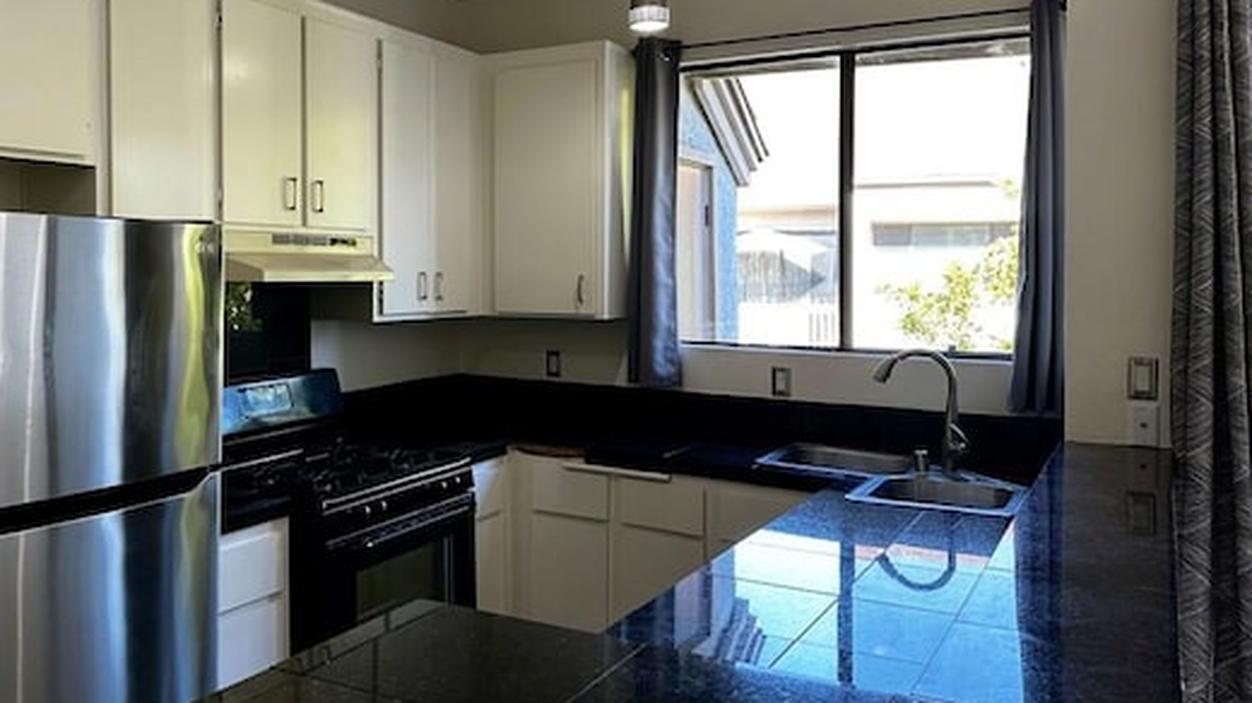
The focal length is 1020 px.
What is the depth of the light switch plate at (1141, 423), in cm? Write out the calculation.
Opposite edges: (1144, 401), (1144, 446)
Physical size ≈ 11.9 cm
Size in the image = 446 - 401 = 45 px
Distance from the camera = focal length × physical size / size in the image = 1020 × 11.9 / 45 = 269.7 cm
